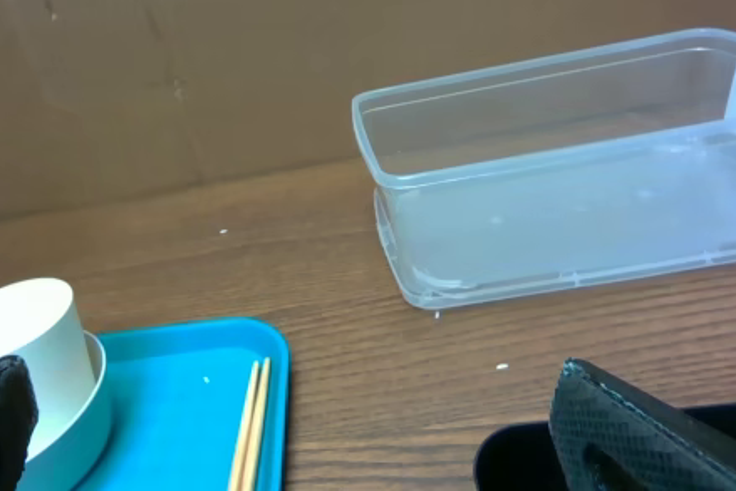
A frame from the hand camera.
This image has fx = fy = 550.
forward distance from the gripper tips along the gripper's pointing direction to the teal tray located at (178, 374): 0.209 m
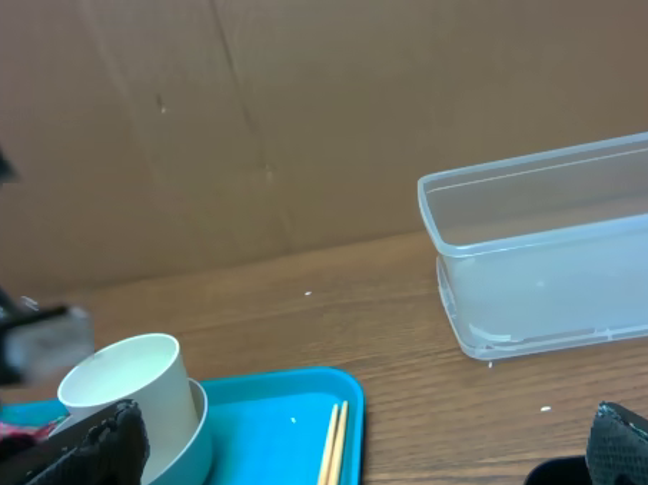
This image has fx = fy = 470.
forward distance from the gripper tips along the gripper's pointing direction to the teal tray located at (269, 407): 0.218 m
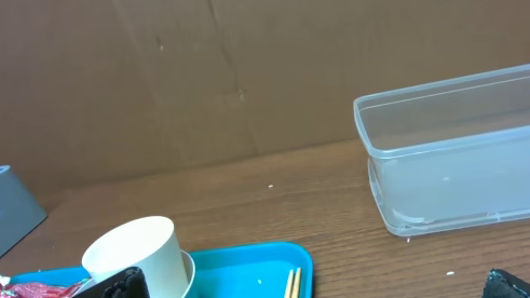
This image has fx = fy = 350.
forward distance from the gripper tips along the gripper's pointing direction to the white cup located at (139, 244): 0.179 m
